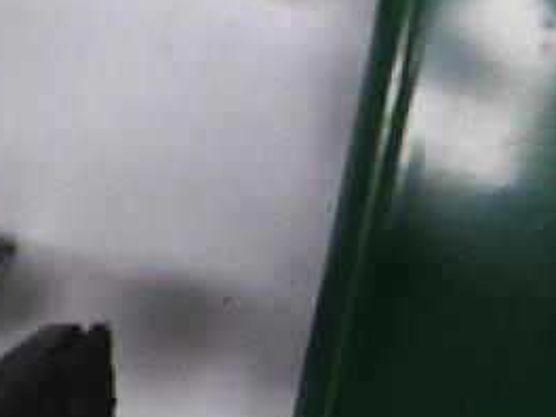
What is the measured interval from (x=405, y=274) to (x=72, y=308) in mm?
112

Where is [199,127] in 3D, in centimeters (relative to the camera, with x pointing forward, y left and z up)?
(30.2, 2.3, 2.3)

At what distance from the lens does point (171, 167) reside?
0.996ft

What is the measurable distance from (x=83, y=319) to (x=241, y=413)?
0.176 ft

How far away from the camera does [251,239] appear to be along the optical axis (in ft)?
1.01

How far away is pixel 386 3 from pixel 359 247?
0.188ft

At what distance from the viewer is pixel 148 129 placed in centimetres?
30.2

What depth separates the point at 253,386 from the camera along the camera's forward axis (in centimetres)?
31.3

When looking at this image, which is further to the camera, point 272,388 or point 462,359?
point 272,388

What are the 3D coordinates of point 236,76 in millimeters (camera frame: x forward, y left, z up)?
(301, 12, 38)

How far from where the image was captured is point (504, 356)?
0.24 m

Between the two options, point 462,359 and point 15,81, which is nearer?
point 462,359

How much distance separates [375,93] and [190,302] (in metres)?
0.10

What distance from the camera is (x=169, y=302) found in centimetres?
30.9

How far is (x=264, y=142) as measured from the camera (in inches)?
11.94

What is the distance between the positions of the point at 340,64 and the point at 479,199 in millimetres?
80

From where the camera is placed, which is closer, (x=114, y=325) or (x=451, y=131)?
(x=451, y=131)

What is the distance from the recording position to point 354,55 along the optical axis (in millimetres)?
301

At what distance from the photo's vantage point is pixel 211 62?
0.984 feet

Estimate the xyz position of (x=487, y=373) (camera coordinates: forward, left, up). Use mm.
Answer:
(243, -50, -39)

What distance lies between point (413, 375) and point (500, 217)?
4.2cm
